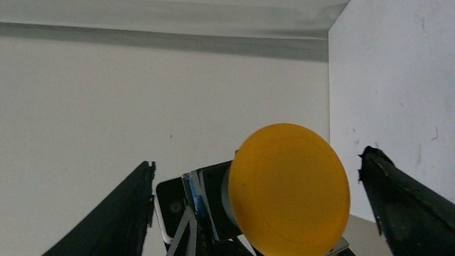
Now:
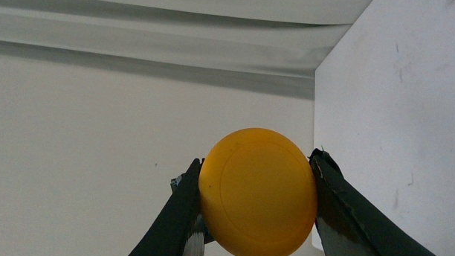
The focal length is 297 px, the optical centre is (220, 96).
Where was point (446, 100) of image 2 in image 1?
out of view
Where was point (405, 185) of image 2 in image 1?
[429, 140]
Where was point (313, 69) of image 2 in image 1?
[326, 30]
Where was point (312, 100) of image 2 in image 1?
[326, 61]
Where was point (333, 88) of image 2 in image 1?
[348, 47]
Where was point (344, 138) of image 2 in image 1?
[361, 97]
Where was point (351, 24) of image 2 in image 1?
out of view
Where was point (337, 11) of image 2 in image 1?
out of view
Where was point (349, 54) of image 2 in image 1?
[365, 9]
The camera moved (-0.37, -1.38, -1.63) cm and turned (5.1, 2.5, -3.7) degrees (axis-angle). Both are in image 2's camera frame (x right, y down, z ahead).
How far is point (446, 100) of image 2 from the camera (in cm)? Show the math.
In image 1: out of view, so can't triangulate
Depth ≈ 36.3 cm
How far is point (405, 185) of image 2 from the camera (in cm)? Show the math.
In image 1: (429, 140)
Lens distortion: small
Corrected for the turn = (429, 140) rotated by (-5.1, -2.5, 3.7) degrees = (410, 179)
Shift in y = 179 - 185 = -6 px, too small to triangulate
Depth ≈ 41.9 cm
